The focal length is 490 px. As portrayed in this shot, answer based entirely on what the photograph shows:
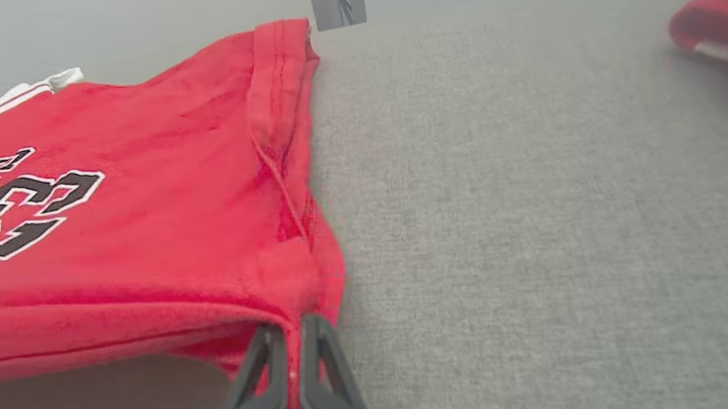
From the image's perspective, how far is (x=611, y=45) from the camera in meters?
0.291

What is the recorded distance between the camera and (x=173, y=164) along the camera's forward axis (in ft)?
0.821

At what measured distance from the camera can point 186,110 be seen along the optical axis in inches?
11.35

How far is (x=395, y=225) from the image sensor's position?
19.9 cm

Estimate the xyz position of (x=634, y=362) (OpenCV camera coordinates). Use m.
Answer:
(0.076, 0.045, 0.146)

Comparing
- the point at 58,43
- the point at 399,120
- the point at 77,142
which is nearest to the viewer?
the point at 399,120

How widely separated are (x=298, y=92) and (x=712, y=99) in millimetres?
185

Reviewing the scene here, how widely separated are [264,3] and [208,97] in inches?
17.92

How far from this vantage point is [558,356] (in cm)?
15.0

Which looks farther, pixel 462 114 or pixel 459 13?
pixel 459 13

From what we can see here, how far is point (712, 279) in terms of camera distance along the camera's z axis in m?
0.164

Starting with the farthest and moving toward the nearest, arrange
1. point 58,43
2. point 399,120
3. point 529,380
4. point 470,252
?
1. point 58,43
2. point 399,120
3. point 470,252
4. point 529,380

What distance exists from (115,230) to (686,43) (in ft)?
0.906

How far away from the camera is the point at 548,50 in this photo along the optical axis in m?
0.296

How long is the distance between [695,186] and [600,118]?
53 mm

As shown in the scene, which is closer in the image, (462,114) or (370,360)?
(370,360)

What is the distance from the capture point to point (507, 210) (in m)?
0.198

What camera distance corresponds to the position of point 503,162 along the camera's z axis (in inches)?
8.68

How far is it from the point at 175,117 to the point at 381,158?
131 millimetres

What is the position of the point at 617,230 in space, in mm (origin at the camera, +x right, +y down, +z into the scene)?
(86, 10, 184)

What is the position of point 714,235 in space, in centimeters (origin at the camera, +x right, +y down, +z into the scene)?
(11.3, 1.1, 17.7)

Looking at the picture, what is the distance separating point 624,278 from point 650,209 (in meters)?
0.035
